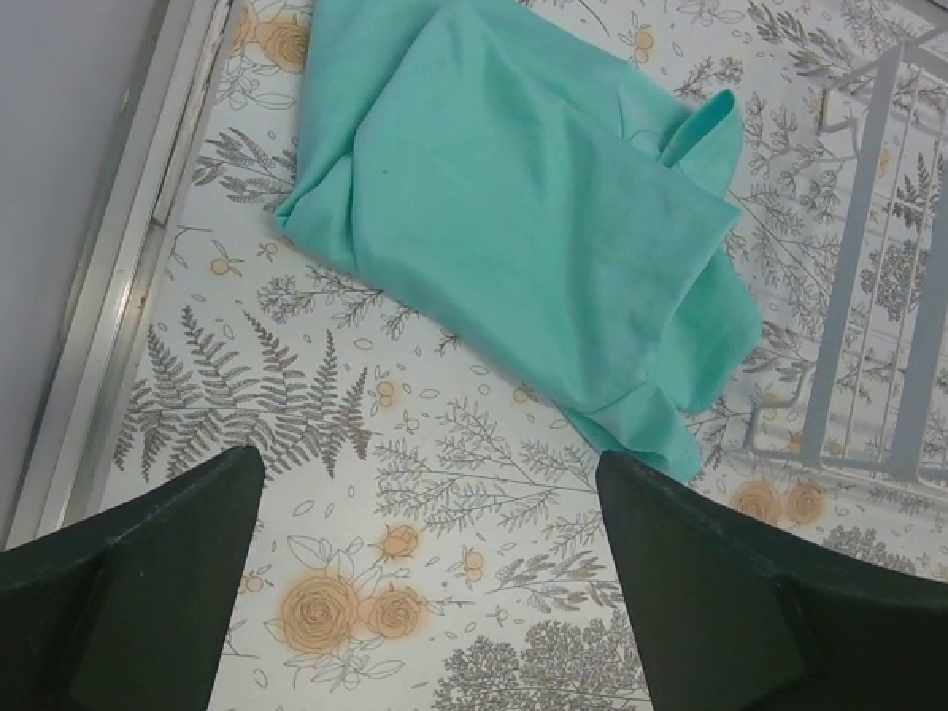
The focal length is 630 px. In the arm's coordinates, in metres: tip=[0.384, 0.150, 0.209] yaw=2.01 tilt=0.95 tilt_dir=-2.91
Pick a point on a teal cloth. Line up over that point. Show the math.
Teal cloth: at (497, 173)
Where the gripper would land: (335, 433)
Error right in the picture ≈ 0.082 m
Error up in the picture ≈ 0.138 m
Picture right, in the arm's axes = (cos(yaw), sin(yaw)) = (cos(2.01), sin(2.01)) = (-0.425, 0.905)
Picture up, in the arm's axes = (-sin(yaw), cos(yaw)) = (-0.905, -0.425)
Move = error right × picture right + error up × picture up = 0.082 × (-0.425, 0.905) + 0.138 × (-0.905, -0.425) = (-0.160, 0.016) m
New position = tip + move = (0.384, 0.150) + (-0.160, 0.016) = (0.224, 0.166) m
Length of the move = √((-0.160)² + 0.016²) = 0.161 m
Lined up to begin with (within 0.02 m)? 0.161 ≥ 0.02, so no
